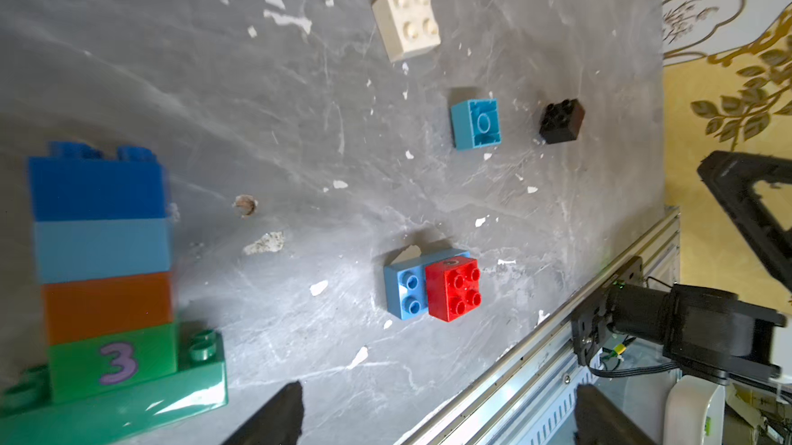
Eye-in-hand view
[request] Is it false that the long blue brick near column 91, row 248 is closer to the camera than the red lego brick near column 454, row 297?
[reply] no
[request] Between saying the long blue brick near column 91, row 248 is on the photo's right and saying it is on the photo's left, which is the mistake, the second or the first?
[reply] the first
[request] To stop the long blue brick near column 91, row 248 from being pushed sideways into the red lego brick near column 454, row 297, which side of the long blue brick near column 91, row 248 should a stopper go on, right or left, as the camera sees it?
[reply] right
